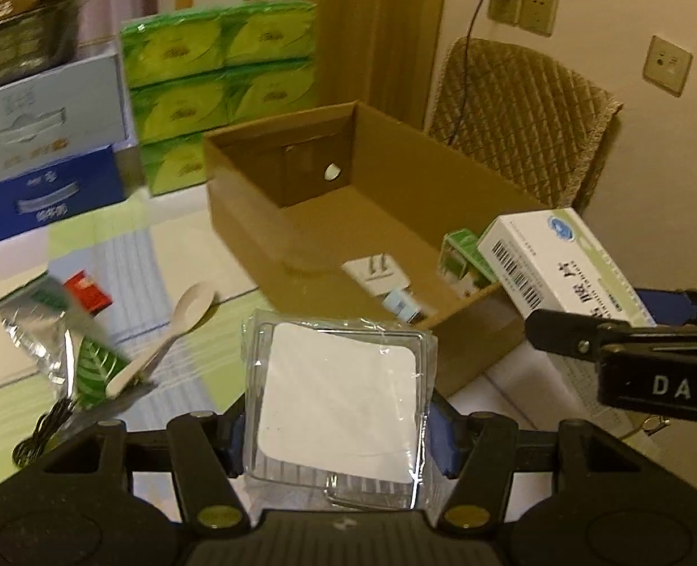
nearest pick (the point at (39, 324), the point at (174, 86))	The point at (39, 324).
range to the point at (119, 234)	19.3 inches.
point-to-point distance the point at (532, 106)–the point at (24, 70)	33.9 inches.
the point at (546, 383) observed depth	14.5 inches.
